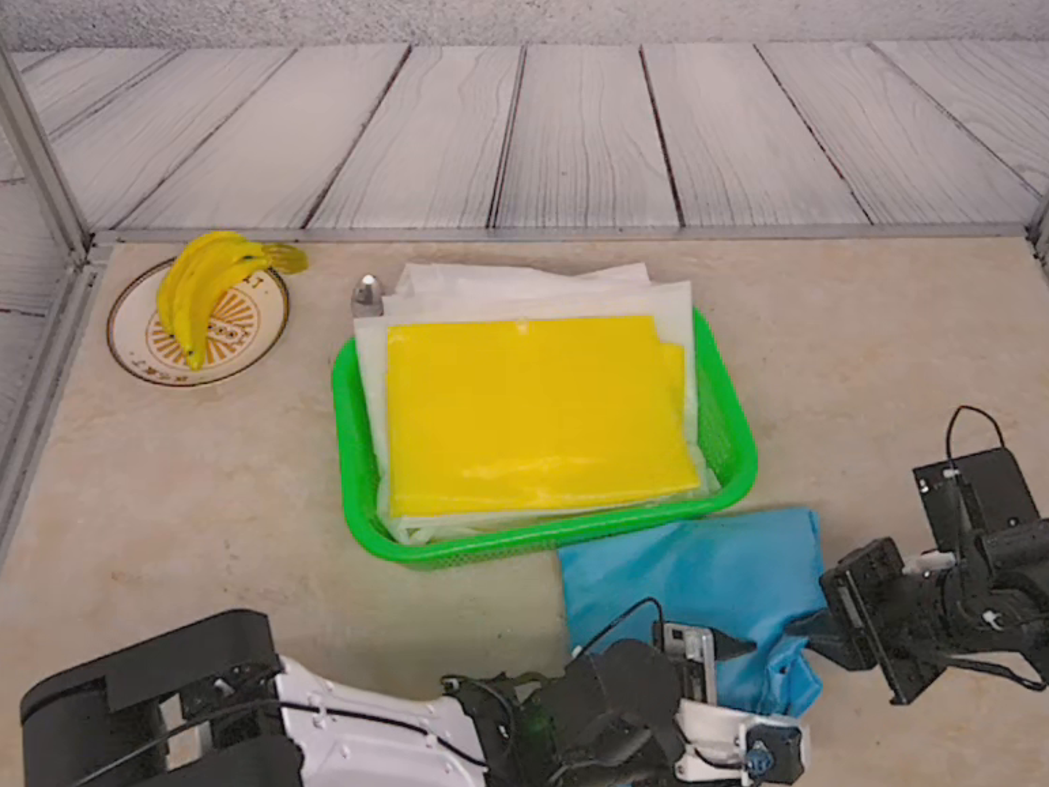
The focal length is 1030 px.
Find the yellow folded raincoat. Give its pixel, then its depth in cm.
(513, 406), 96.2 cm
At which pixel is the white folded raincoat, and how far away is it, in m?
(419, 294), 1.012 m
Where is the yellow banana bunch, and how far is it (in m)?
(204, 264), 1.124 m
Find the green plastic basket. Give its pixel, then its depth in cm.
(729, 436), 93.7 cm
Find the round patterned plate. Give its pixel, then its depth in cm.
(248, 323), 114.6 cm
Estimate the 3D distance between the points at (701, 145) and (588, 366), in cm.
33.3
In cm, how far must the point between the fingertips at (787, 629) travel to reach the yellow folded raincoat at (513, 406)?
31.0
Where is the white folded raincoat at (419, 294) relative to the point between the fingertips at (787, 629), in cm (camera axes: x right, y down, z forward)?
-30.5, -26.5, 20.7
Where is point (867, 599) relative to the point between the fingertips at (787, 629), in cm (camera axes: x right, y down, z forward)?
3.3, -4.8, -8.6
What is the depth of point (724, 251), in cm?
122.7
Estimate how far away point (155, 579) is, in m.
0.954
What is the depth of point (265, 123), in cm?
115.5
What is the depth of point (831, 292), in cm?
118.3
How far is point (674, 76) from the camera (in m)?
1.109
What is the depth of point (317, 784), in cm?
49.5
